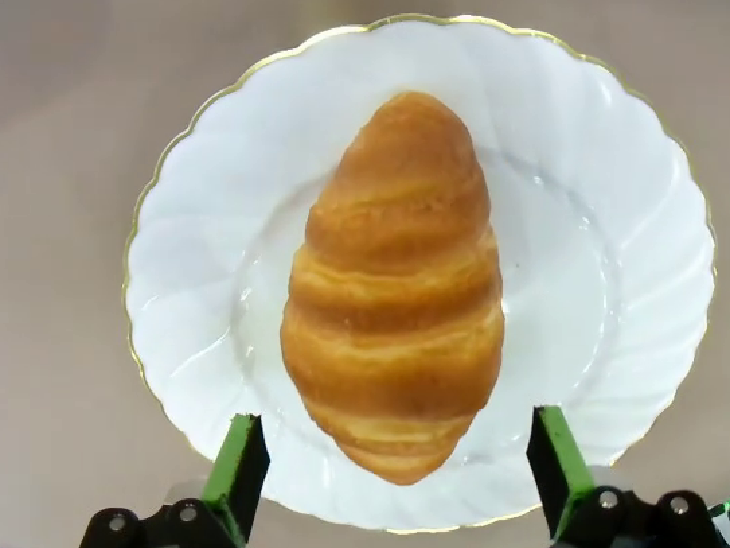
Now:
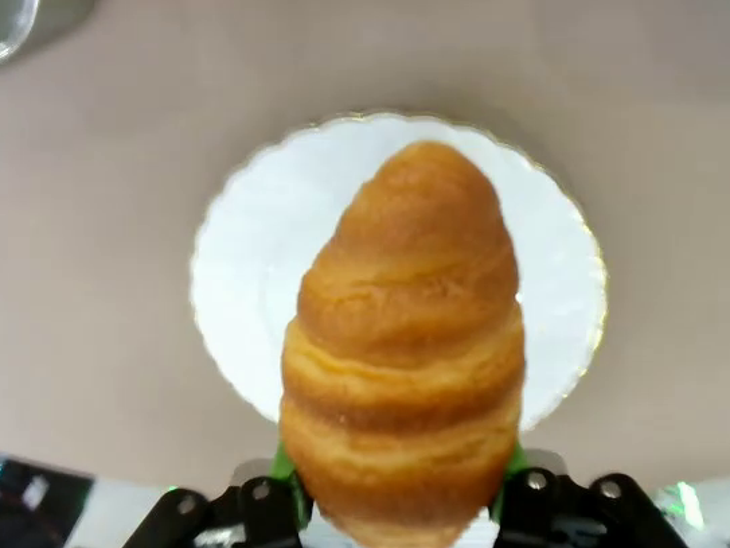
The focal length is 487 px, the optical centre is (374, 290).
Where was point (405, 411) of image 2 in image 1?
moved
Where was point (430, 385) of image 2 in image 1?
moved
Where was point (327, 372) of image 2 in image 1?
moved
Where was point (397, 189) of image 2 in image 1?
moved
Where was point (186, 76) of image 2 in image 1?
[93, 16]
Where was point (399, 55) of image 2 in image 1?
out of view
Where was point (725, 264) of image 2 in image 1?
out of view
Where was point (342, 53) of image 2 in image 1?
out of view
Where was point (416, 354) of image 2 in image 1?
moved
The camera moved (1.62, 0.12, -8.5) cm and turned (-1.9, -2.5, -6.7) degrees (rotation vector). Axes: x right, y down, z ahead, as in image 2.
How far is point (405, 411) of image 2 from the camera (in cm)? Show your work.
Same point in image 1: it moved, so can't triangulate
Depth ≈ 9.2 cm
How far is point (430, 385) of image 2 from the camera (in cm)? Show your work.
Same point in image 1: it moved, so can't triangulate
Depth ≈ 9.2 cm
